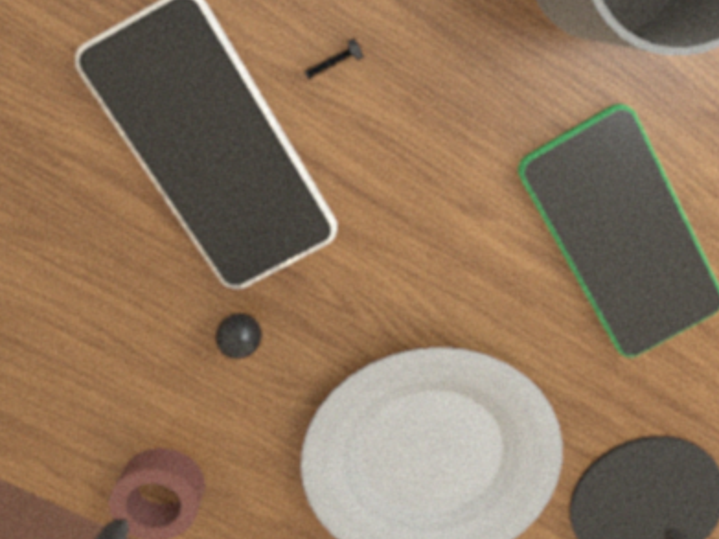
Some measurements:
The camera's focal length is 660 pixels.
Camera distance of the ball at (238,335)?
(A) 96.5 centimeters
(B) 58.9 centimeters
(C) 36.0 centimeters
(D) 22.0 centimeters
(C)
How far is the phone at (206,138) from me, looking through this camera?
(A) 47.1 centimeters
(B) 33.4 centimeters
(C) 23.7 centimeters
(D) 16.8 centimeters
(B)
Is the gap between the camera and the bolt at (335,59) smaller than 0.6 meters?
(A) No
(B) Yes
(B)
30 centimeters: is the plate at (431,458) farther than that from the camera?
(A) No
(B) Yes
(B)
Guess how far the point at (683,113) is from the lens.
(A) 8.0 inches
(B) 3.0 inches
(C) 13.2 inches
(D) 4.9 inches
(C)
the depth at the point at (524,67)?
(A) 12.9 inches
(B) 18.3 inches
(A)
